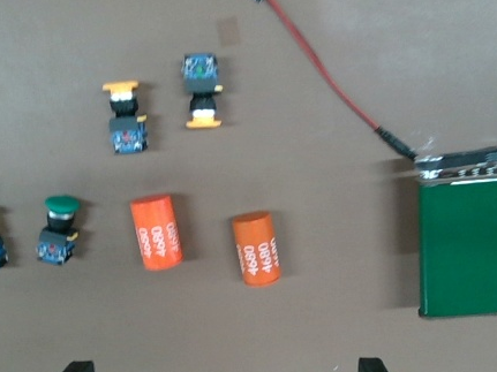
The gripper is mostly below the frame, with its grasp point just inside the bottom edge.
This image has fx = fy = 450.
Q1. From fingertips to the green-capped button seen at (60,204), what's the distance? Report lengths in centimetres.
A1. about 42 cm

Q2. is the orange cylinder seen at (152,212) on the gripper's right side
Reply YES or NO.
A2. NO

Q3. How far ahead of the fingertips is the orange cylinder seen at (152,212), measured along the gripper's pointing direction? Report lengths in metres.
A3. about 0.34 m

